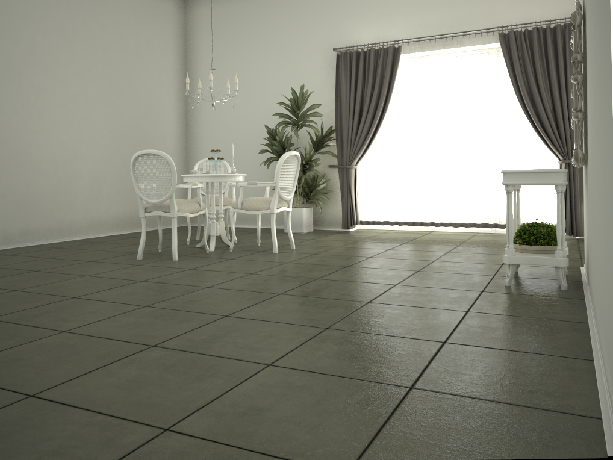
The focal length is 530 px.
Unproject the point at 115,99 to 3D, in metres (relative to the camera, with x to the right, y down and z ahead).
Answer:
(-2.78, -1.90, 7.58)

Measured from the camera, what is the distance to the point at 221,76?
28.3 feet

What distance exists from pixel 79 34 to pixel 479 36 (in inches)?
210

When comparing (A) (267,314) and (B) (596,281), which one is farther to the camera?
(A) (267,314)

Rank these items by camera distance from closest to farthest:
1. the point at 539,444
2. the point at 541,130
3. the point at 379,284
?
the point at 539,444
the point at 379,284
the point at 541,130

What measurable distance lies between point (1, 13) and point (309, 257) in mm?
4583

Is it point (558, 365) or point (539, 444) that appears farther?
point (558, 365)

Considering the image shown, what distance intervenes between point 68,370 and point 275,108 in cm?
654

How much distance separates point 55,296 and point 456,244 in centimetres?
422

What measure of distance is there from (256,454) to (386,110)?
6.24 metres

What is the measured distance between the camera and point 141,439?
1.62 meters

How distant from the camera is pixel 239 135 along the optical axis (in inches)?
337

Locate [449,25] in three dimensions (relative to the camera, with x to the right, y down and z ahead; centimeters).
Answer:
(193, -275, 695)

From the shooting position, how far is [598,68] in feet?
6.91

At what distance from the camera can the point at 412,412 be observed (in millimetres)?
1774

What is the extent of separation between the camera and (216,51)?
339 inches

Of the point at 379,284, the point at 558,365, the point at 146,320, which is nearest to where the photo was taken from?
the point at 558,365

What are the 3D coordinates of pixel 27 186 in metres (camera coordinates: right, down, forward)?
(-3.39, -0.53, 6.43)

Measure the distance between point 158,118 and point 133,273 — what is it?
4.58 metres

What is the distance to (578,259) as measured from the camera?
4.84m

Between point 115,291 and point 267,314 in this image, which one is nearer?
point 267,314

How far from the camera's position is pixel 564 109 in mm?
6217

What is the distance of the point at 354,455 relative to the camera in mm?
1512
